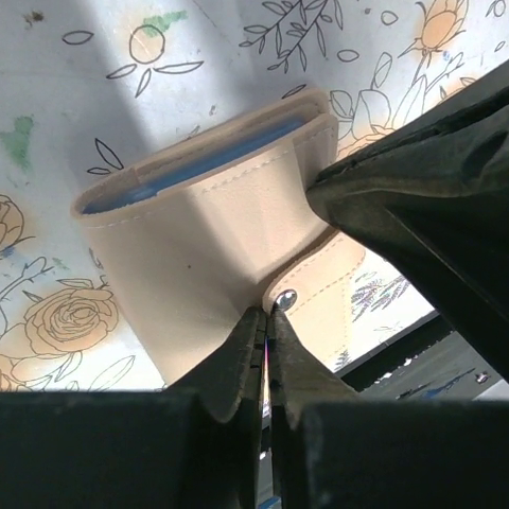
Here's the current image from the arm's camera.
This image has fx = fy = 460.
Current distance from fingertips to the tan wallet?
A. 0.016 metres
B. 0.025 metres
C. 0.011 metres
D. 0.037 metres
D
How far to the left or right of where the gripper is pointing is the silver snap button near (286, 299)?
Right 0.007 metres
